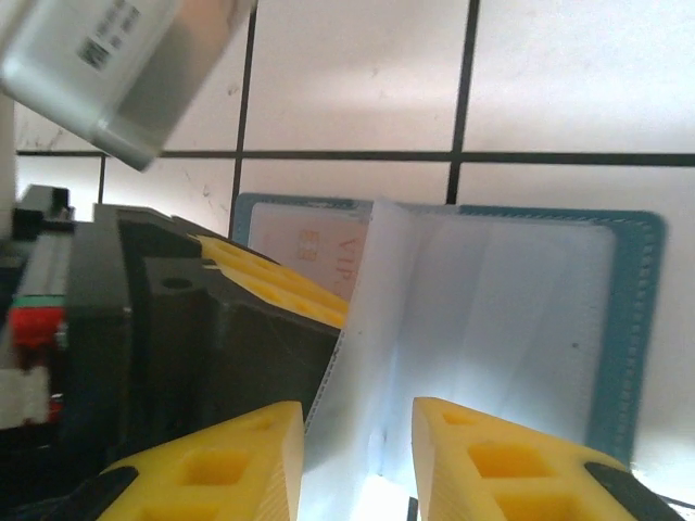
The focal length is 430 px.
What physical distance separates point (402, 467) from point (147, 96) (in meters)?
0.144

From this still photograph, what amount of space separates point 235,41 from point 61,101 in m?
0.160

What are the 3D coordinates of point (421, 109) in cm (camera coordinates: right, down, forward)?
(2.7, -5.7, 15.7)

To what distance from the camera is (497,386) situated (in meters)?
0.138

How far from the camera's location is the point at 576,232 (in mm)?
134

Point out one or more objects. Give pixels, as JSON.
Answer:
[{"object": "clear sleeve leaf", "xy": [375, 326]}]

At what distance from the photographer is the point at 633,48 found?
127 mm

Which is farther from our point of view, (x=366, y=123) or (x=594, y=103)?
(x=366, y=123)

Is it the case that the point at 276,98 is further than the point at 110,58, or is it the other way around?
the point at 276,98

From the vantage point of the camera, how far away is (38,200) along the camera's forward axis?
0.109m

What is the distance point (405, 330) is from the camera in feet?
0.505

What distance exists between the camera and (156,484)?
2.39 inches

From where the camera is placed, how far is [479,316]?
0.144m

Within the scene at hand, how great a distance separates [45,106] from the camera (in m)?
0.061

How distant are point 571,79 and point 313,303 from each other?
10.8cm

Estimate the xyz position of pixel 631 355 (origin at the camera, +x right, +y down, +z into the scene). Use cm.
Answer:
(8.5, 2.7, 12.6)

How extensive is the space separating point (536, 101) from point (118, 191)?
21.1 cm

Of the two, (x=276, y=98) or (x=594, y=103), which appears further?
(x=276, y=98)
